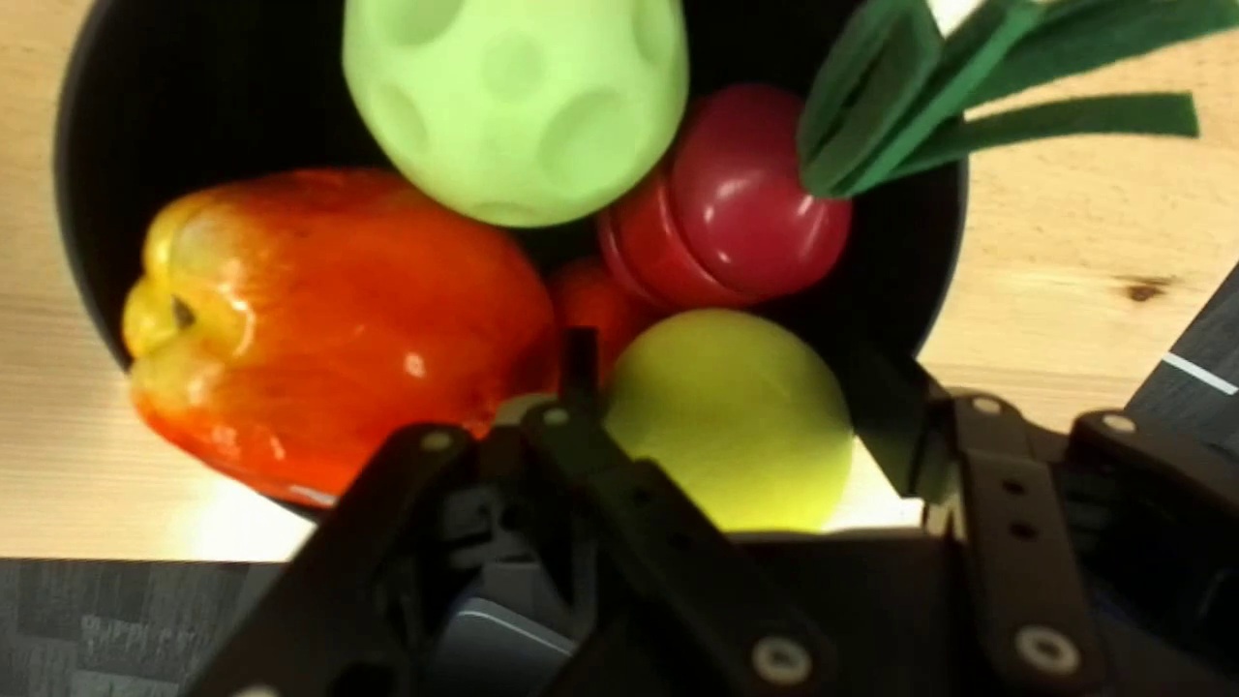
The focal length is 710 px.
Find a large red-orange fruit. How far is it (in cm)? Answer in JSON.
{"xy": [340, 329], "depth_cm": 12.4}
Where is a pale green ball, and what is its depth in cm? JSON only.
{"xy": [513, 127], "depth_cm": 11.6}
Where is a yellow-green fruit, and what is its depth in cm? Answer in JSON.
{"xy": [730, 416], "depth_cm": 14.4}
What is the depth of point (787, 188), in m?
0.139
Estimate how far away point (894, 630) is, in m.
0.080
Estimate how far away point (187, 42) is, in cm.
12.6
